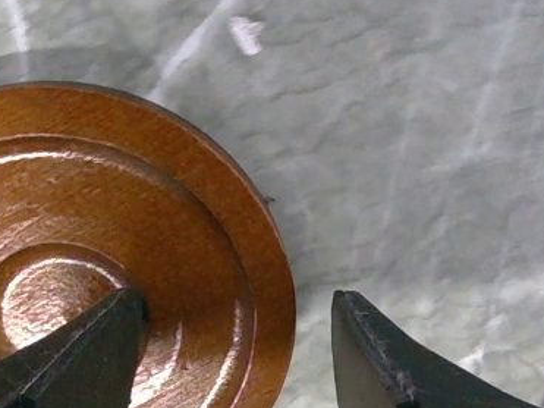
Question: In this image, is the spot at pixel (251, 201) over 0.07m away from the camera? True or false?
Answer: true

Question: Depth reading at the spot at pixel (186, 37)? [m] Digits only.
Answer: 0.141

Question: please estimate depth for the spot at pixel (201, 194)
[m] Digits only.
Answer: 0.140

Question: Say whether the spot at pixel (311, 253) is located less than 0.4m from the camera that shot this. True or false?
Answer: true

